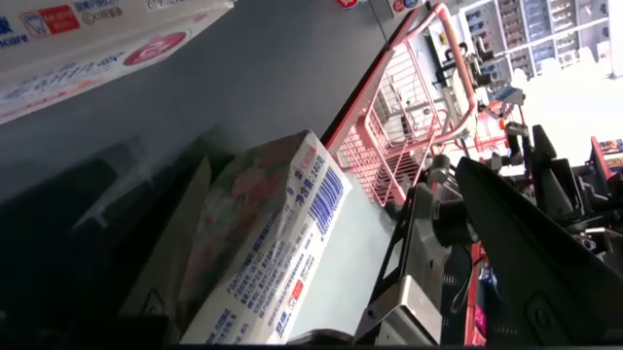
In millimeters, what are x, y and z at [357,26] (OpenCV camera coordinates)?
(51, -176, 363)

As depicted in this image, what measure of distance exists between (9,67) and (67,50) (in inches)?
0.51

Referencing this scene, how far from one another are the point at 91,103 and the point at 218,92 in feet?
0.22

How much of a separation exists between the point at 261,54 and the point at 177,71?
7.0 cm

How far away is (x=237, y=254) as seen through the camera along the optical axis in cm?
11.6

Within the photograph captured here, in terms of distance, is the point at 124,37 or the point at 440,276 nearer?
the point at 124,37

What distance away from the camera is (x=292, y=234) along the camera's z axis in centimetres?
13.0

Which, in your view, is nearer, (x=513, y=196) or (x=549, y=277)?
(x=549, y=277)

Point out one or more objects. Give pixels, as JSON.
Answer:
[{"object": "cart", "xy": [409, 107]}]

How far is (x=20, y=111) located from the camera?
4.14 inches

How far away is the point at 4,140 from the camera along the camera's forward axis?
107 millimetres

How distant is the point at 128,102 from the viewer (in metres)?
0.14

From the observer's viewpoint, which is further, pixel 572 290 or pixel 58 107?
pixel 58 107

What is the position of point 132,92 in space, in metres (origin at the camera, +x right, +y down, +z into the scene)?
(-0.081, -0.039, 0.142)

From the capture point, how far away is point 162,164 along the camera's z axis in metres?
0.15

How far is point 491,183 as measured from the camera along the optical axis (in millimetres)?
106

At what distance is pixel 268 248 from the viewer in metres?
0.12

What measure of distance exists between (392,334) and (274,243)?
0.44m
